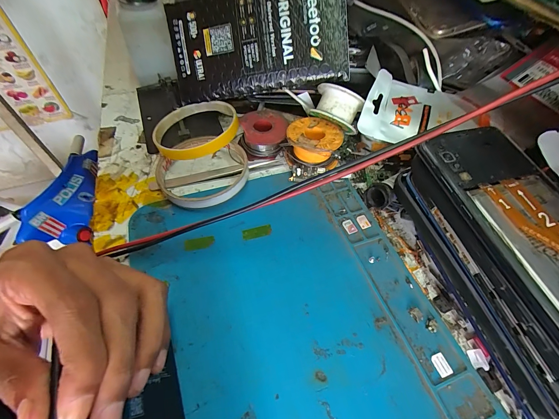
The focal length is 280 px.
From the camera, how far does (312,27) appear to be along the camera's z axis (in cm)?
24.7

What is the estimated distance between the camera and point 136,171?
10.50 inches

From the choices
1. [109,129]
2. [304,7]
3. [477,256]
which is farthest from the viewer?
[109,129]

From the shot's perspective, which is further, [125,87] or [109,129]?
[125,87]

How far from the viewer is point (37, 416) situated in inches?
3.85

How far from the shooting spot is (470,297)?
191 millimetres

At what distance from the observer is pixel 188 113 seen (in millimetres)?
299

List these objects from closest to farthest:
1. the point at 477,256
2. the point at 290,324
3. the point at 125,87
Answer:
the point at 477,256 → the point at 290,324 → the point at 125,87

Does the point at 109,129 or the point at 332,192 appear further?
the point at 109,129

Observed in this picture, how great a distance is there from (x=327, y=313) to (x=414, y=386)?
65mm

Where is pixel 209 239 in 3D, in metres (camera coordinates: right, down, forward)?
(-0.057, 0.024, 0.223)

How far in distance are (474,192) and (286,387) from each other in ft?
0.543

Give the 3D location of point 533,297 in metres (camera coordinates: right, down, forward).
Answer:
(0.128, 0.045, 0.139)

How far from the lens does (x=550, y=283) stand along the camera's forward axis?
14.1 cm

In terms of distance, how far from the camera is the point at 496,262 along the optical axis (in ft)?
0.505

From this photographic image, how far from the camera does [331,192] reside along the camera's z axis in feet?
0.838

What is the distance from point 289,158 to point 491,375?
22.0cm

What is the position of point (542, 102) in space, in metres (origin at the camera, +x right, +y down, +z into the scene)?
(0.244, -0.100, 0.255)

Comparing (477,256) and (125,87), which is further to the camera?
(125,87)

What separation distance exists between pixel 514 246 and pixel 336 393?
131mm

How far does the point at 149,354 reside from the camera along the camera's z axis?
5.26 inches

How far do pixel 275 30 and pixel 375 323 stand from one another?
0.261m

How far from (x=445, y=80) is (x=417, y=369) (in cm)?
26.6
